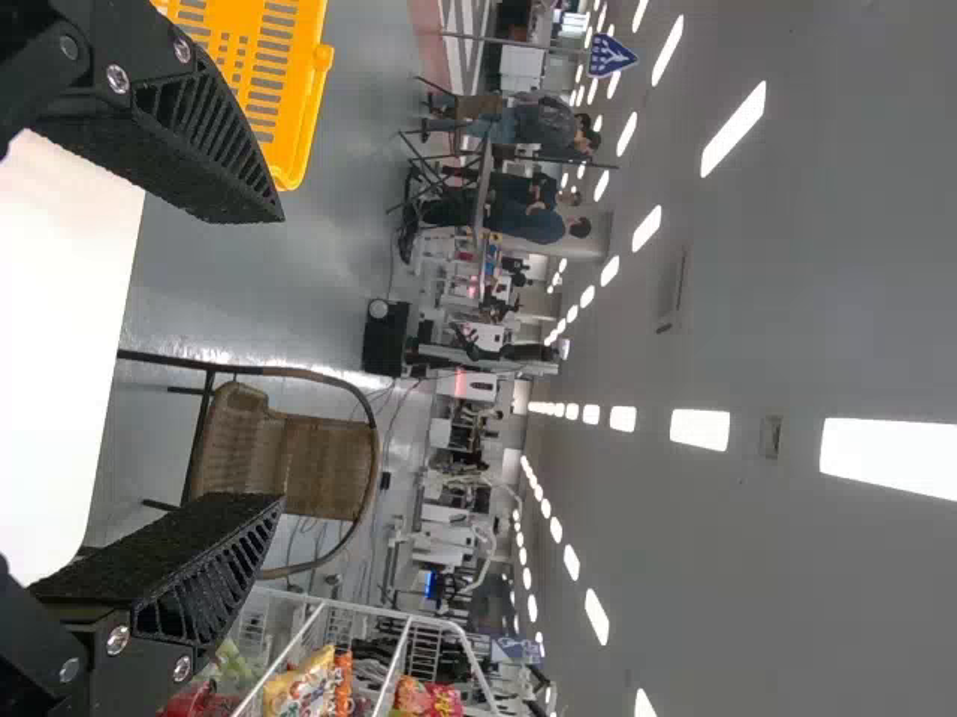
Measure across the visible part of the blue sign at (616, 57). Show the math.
Real span ≈ 46.4 cm
Endpoints: (591, 54), (637, 60)
Span in the image = √((637 − 591)² + (60 − 54)²) = 46 px
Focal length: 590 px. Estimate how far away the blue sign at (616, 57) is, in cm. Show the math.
Depth = focal length × real span ÷ span in the image = 590 × 46.4 ÷ 46 = 595.1 cm
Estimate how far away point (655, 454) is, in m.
5.627
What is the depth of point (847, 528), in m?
2.651
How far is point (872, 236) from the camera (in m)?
2.796
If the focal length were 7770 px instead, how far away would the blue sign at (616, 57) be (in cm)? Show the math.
Depth = focal length × real span ÷ span in the image = 7770 × 46.4 ÷ 46 = 7837.6 cm
